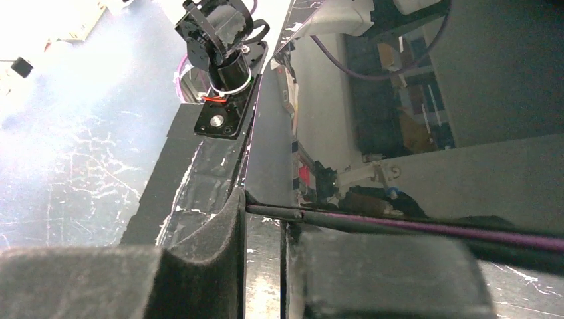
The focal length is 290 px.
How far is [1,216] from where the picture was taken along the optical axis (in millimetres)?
413

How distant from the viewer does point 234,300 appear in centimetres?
10.4

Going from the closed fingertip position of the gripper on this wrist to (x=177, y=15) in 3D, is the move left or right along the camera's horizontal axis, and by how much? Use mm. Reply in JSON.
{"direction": "left", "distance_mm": 114}

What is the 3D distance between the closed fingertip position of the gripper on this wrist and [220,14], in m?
0.275

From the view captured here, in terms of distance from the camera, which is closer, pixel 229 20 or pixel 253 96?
pixel 229 20

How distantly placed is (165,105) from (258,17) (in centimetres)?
24.2

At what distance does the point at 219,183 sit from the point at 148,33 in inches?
15.27

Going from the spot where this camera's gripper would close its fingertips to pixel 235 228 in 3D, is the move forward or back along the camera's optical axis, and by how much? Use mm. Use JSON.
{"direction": "back", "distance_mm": 44}

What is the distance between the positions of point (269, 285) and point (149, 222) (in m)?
0.176

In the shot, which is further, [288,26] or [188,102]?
[288,26]

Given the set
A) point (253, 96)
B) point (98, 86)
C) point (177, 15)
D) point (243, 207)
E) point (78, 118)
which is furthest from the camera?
point (98, 86)

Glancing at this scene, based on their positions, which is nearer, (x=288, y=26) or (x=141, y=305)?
(x=141, y=305)

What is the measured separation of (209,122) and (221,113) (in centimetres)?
2.2

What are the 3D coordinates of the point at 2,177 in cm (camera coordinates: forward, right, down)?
(45.2, -44.2, 2.4)

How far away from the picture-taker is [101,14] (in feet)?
2.079

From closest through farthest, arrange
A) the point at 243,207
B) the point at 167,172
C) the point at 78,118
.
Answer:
the point at 243,207, the point at 167,172, the point at 78,118

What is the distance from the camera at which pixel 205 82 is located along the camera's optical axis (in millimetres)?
473

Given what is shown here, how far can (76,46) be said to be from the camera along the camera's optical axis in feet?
1.946

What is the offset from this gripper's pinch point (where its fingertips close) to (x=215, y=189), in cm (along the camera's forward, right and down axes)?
(22.9, -7.9, 1.8)

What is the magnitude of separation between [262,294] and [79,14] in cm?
66.6

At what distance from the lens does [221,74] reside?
15.78 inches

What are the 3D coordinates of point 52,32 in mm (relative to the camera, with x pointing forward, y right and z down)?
(603, -486, -276)

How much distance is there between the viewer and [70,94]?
52.2 cm

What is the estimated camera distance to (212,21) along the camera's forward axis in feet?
1.087

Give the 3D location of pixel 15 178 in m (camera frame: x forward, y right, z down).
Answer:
(0.446, -0.418, 0.025)

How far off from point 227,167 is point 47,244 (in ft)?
0.850

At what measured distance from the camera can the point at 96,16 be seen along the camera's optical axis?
0.622 meters
